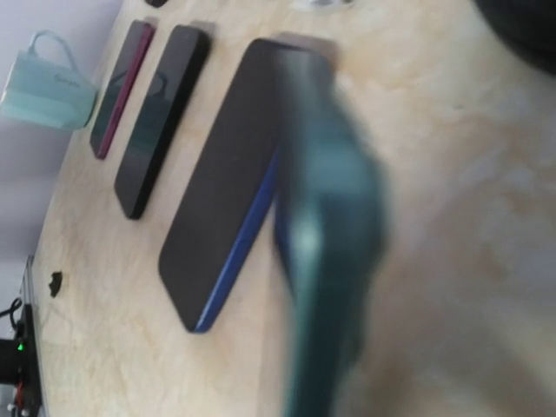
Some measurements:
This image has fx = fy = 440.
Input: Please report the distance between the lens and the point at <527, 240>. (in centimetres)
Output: 10.8 centimetres
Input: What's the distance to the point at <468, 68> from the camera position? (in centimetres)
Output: 13.4 centimetres
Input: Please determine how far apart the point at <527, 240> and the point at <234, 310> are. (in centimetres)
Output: 13.4 centimetres
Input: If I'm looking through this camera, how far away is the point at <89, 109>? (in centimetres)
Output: 53.2 centimetres
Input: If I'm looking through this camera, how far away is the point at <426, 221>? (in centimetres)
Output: 13.5 centimetres
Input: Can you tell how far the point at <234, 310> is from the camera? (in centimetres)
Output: 20.4 centimetres
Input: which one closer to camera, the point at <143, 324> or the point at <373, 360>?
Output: The point at <373, 360>
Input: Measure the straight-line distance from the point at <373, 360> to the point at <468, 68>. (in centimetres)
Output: 10.1 centimetres
